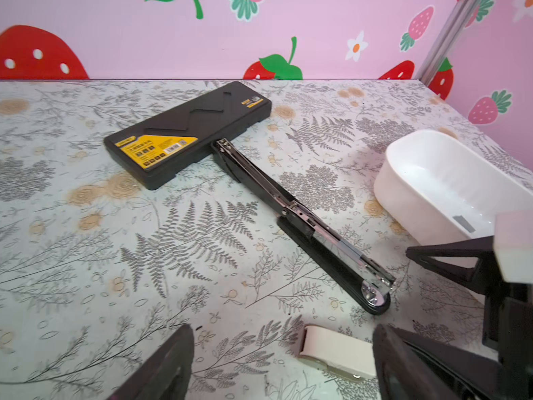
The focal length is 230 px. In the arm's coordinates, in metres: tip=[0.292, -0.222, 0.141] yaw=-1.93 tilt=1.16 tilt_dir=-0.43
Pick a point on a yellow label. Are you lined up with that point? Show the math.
Yellow label: pixel (153, 148)
Going straight down, the gripper lands at: (257, 374)
Error right in the picture ≈ -0.150 m
Error up in the picture ≈ 0.220 m
Picture right, in the arm's axes = (cos(yaw), sin(yaw)) = (cos(-1.93), sin(-1.93)) = (-0.352, -0.936)
Picture up, in the arm's axes = (-sin(yaw), cos(yaw)) = (0.936, -0.352)
Move = error right × picture right + error up × picture up = -0.150 × (-0.352, -0.936) + 0.220 × (0.936, -0.352) = (0.259, 0.063) m
Goal = tip + move = (0.292, -0.222) + (0.259, 0.063) = (0.551, -0.159) m
Distance to move = √(0.259² + 0.063²) = 0.267 m
Lined up (within 0.02 m)? 0.267 ≥ 0.02, so no
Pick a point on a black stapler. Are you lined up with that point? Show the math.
Black stapler: pixel (360, 276)
Going straight down, the gripper lands at: (257, 374)
Error right in the picture ≈ 0.102 m
Error up in the picture ≈ 0.078 m
Picture right, in the arm's axes = (cos(yaw), sin(yaw)) = (cos(-1.93), sin(-1.93)) = (-0.352, -0.936)
Picture up, in the arm's axes = (-sin(yaw), cos(yaw)) = (0.936, -0.352)
Move = error right × picture right + error up × picture up = 0.102 × (-0.352, -0.936) + 0.078 × (0.936, -0.352) = (0.037, -0.123) m
Goal = tip + move = (0.292, -0.222) + (0.037, -0.123) = (0.329, -0.345) m
Distance to move = √(0.037² + (-0.123)²) = 0.128 m
Lined up (within 0.02 m)? 0.128 ≥ 0.02, so no
